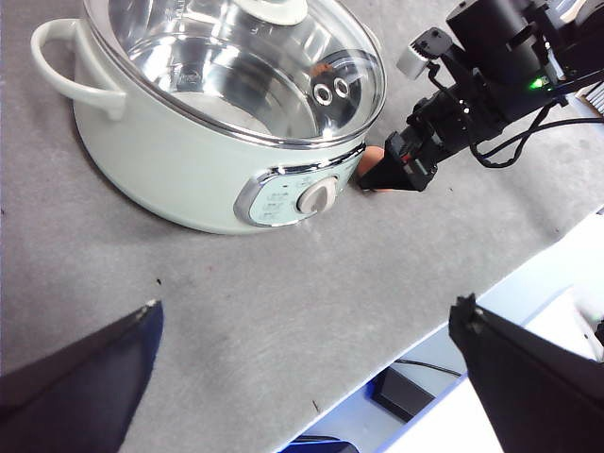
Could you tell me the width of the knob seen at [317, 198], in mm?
Maybe 34 mm.

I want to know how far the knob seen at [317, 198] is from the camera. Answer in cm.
Approximately 34.0 cm.

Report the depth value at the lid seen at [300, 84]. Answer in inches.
The camera is 17.2 in from the lid seen at [300, 84].

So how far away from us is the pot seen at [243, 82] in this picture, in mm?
451 mm from the camera.

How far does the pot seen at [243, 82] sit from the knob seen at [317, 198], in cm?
Around 18.6 cm, point to point.

